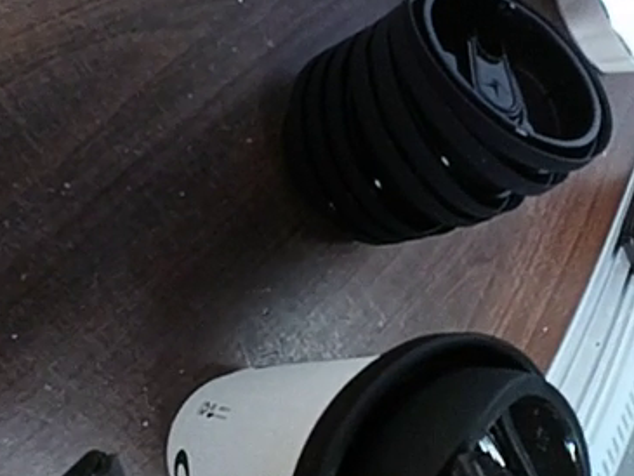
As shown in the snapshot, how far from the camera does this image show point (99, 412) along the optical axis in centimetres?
18.3

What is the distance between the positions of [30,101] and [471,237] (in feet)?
0.754

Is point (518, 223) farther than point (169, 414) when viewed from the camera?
Yes

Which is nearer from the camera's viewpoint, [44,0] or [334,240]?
[44,0]

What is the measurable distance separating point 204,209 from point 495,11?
0.140 metres

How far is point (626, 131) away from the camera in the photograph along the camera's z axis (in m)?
0.481

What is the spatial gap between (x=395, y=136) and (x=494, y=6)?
3.04 inches

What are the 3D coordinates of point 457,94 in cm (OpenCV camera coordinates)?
(4.3, -4.2, 16.8)

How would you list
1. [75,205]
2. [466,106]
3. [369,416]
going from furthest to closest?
[75,205], [466,106], [369,416]

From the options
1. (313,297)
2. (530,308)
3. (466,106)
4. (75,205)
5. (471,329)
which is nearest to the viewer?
(466,106)

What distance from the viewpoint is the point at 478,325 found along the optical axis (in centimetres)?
30.5

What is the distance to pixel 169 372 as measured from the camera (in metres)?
0.201

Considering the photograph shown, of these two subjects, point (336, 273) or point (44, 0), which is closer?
point (44, 0)

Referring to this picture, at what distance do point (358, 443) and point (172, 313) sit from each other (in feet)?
0.379

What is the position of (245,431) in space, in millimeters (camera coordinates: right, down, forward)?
(-18, 52, 150)

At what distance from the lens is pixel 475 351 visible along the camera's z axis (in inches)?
5.03

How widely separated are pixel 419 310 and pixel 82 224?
16.3cm

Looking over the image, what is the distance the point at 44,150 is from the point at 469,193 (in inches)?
5.77

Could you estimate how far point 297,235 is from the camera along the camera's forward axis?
0.243 metres

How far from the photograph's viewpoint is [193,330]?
0.209 m

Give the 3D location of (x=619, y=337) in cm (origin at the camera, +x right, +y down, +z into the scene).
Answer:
(23.1, 8.0, 40.4)

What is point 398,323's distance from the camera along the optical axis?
26.9 centimetres

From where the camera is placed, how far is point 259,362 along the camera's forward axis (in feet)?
0.734
